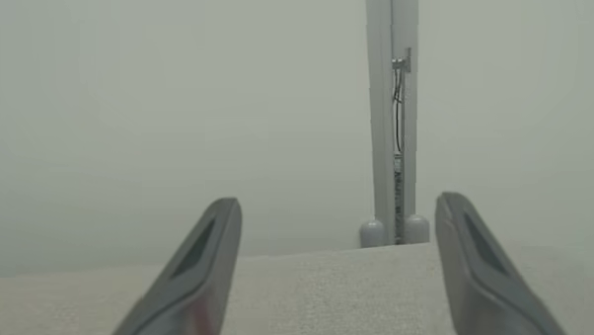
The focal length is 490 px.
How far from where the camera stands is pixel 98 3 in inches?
25.63

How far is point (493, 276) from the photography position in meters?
0.081

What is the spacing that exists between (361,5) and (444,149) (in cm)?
24.6

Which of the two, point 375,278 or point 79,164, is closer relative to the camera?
point 375,278

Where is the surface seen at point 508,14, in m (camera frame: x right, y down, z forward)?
(0.291, -0.211, 0.646)

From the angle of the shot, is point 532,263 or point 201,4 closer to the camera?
point 532,263

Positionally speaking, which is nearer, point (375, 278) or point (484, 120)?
point (375, 278)

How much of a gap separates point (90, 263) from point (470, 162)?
0.613m

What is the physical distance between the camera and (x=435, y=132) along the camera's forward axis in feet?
2.341

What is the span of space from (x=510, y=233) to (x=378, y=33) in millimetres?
386

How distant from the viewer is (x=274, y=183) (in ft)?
2.440

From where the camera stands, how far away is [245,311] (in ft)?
1.283

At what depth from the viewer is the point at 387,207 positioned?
75.5 cm

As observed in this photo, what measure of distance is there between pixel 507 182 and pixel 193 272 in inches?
28.70

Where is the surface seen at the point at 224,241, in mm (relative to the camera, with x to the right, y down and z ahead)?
(-14, 15, 98)

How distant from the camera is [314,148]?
72.5cm

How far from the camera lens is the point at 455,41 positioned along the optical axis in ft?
2.184

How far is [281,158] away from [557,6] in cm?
44.2

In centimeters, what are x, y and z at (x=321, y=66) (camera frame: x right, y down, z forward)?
(3.4, -14.3, 68.5)

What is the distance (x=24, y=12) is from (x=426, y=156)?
23.12 inches

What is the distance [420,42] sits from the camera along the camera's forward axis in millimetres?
669
